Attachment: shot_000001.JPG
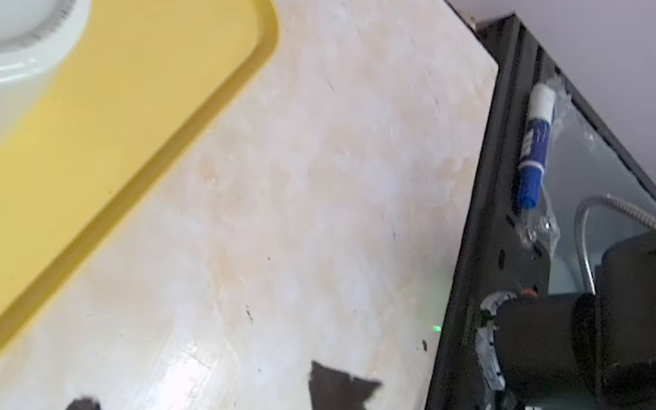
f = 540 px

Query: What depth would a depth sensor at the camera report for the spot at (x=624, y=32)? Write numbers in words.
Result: Fifty-seven centimetres
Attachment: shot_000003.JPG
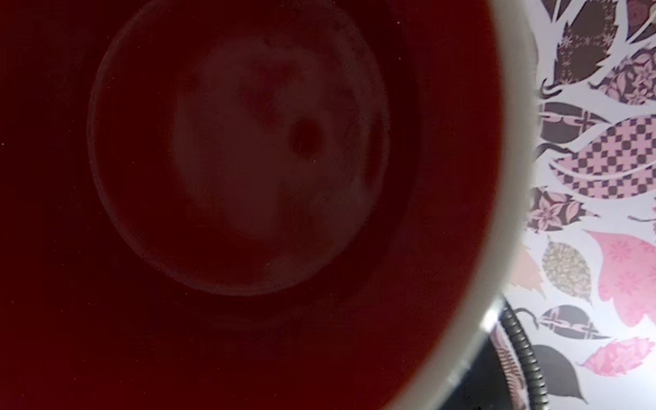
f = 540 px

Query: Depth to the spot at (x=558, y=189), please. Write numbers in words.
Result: Seventy-two centimetres
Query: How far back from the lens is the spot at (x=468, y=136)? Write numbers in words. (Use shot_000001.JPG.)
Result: Forty-seven centimetres
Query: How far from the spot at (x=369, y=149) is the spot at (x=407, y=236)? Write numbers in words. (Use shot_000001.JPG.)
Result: Six centimetres
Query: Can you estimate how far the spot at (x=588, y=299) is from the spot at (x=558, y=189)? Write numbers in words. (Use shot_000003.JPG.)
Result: Thirteen centimetres
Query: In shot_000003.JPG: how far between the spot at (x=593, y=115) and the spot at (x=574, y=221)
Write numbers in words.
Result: Twelve centimetres
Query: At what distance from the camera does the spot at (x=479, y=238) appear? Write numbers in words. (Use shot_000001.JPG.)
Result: Forty-four centimetres
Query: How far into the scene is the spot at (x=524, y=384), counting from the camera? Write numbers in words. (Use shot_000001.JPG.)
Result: Thirty-eight centimetres
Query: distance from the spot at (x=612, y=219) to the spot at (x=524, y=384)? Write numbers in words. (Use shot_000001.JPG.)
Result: Twenty-seven centimetres
